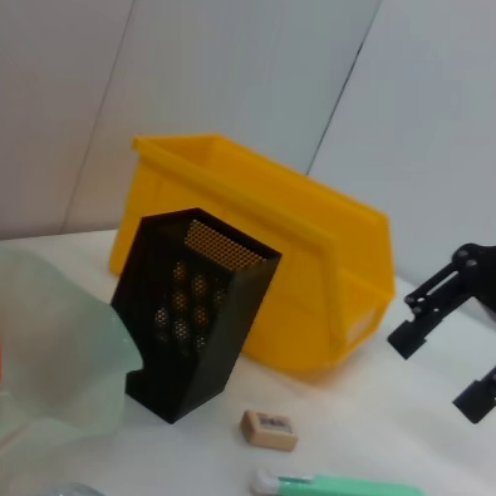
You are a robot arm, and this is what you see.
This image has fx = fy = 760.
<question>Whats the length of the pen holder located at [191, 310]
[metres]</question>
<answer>I make the pen holder located at [191, 310] about 0.133 metres.</answer>
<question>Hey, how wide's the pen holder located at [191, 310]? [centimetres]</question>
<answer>9.4 centimetres, roughly.</answer>
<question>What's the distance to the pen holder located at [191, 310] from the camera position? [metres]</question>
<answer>About 0.460 metres.</answer>
